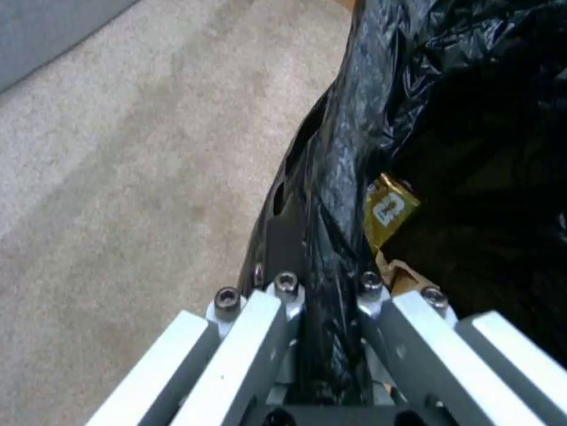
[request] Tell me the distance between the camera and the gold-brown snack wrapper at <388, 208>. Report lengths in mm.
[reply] 254
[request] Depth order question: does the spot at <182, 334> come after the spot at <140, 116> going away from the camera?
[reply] no
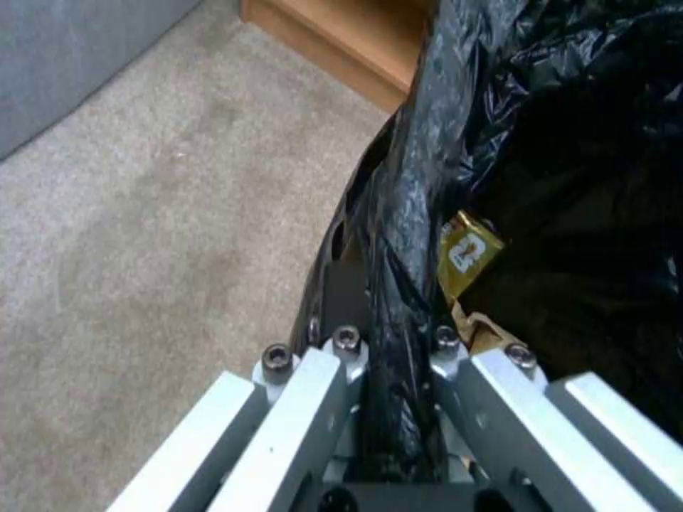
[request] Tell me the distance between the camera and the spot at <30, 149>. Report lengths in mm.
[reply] 453
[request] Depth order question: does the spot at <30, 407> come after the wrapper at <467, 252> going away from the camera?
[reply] yes
